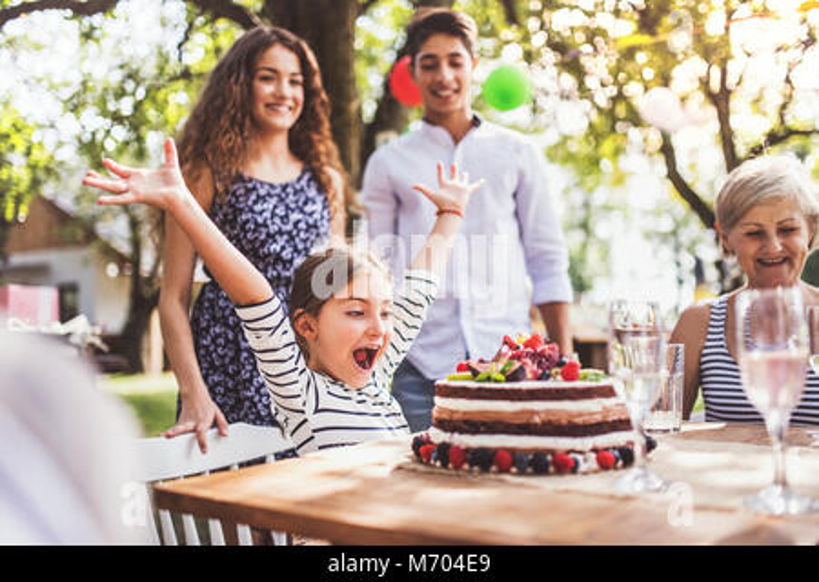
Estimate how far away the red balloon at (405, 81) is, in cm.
576.2
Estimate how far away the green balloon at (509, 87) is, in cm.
523.4
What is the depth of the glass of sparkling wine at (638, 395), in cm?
165.3
